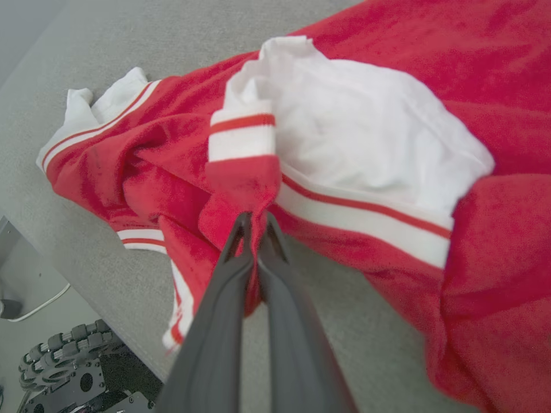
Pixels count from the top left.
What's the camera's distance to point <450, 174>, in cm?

12.4

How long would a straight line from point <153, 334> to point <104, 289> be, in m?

0.061

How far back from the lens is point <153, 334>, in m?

0.175

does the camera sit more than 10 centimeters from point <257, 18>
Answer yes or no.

Yes.

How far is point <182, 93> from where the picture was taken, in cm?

20.3

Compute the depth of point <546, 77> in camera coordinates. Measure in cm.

13.9

